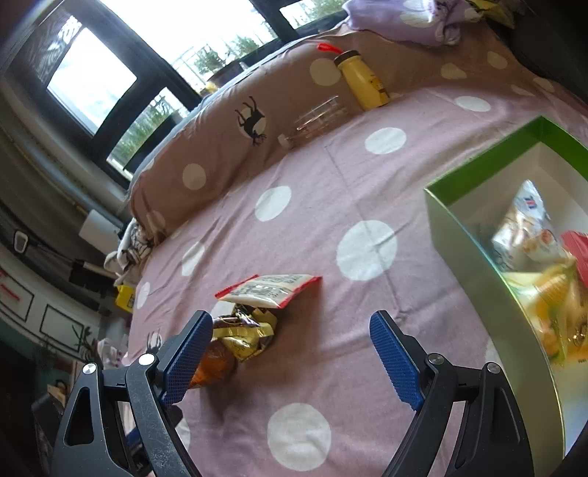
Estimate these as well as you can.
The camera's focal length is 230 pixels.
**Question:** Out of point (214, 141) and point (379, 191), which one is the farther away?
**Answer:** point (214, 141)

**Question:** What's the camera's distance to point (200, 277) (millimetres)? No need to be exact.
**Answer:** 360

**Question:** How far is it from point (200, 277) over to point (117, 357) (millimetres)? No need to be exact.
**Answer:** 723

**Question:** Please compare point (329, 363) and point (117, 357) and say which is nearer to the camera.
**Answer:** point (329, 363)

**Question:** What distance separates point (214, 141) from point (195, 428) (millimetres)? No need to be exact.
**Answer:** 556

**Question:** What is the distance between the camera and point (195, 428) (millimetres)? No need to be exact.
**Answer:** 207

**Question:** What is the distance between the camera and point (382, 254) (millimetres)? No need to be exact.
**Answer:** 212

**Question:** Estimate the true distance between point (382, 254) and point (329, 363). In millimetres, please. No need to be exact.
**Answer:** 116

